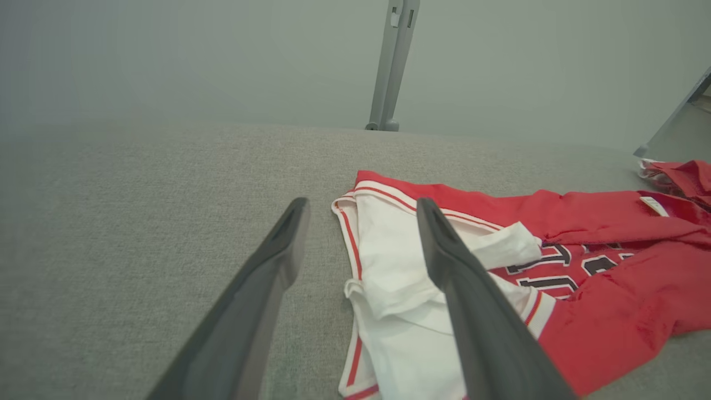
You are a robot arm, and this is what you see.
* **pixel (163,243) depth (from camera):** 20.7 cm
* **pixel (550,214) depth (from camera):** 25.4 cm
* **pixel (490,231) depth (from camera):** 22.4 cm
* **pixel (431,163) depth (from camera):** 34.8 cm
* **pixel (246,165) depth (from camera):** 29.3 cm
